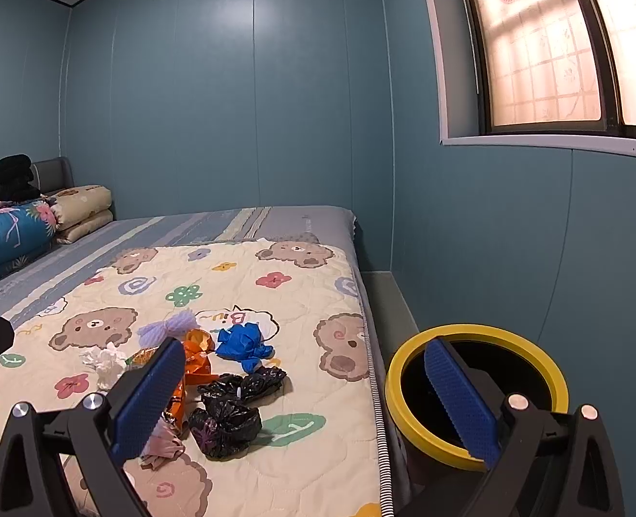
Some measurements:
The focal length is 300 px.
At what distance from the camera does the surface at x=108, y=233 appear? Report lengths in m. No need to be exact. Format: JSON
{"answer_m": 1.54}
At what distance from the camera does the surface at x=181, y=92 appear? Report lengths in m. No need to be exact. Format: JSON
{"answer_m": 1.64}
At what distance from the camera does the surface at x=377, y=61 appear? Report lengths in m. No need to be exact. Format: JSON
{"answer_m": 1.55}
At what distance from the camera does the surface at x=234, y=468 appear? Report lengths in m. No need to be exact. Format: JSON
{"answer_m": 0.26}
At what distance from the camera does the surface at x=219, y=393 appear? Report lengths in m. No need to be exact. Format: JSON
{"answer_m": 0.33}
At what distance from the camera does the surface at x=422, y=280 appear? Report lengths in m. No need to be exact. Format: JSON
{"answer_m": 1.30}
